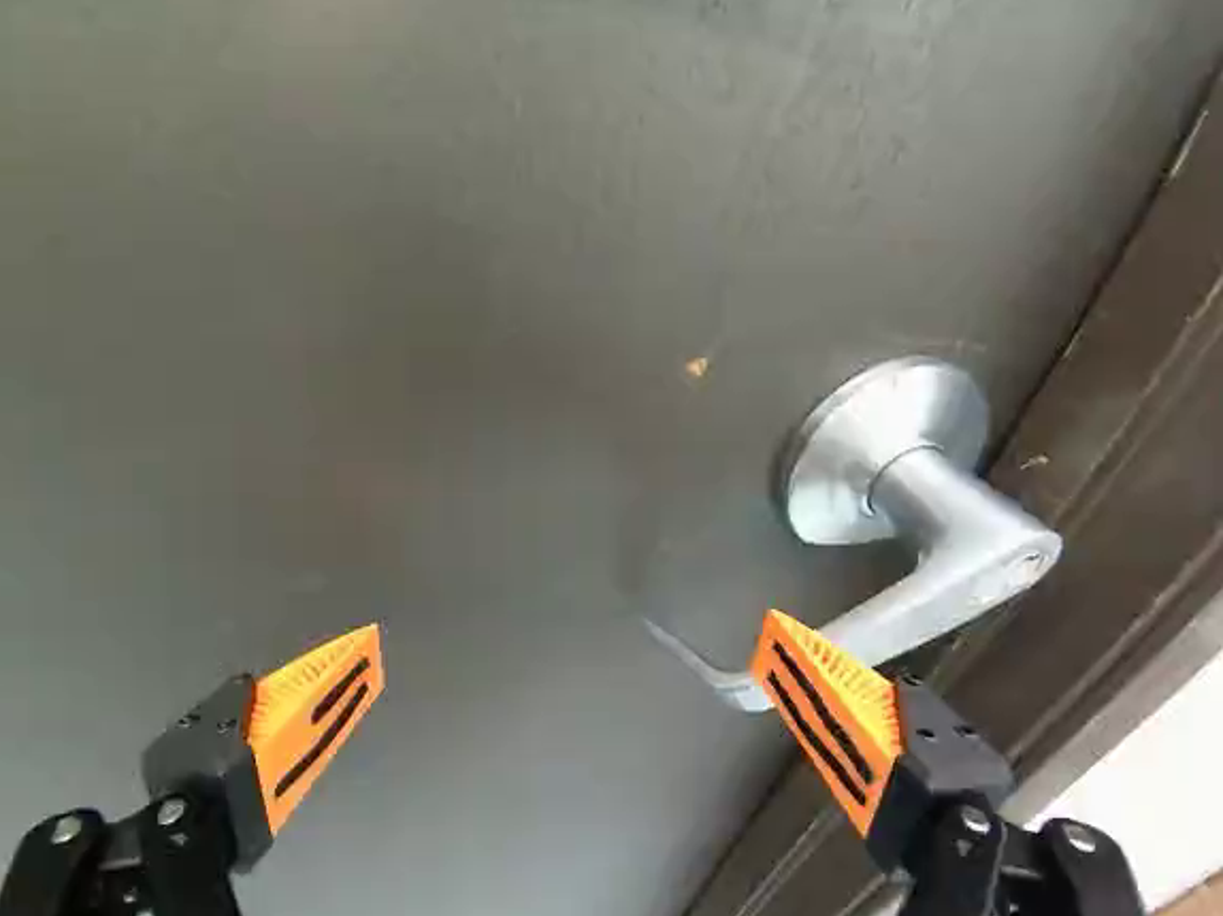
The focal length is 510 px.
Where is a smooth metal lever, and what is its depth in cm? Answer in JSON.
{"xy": [878, 461], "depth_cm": 19.6}
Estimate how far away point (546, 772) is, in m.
0.302
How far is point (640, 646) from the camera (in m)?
0.256
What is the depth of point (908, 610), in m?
0.161
